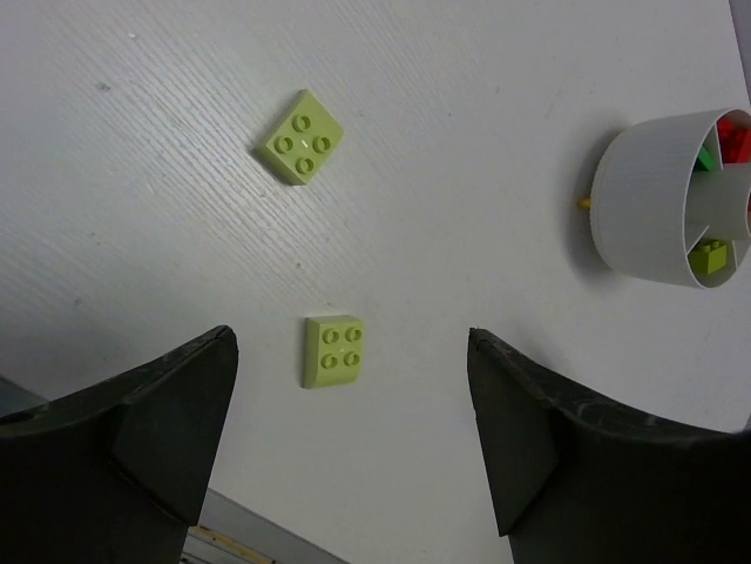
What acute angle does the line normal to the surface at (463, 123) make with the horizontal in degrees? 90
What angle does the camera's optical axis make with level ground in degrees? 56
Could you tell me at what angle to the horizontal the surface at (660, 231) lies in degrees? 90
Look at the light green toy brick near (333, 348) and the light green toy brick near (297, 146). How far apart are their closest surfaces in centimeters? 8.0
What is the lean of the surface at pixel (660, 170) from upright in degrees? 2
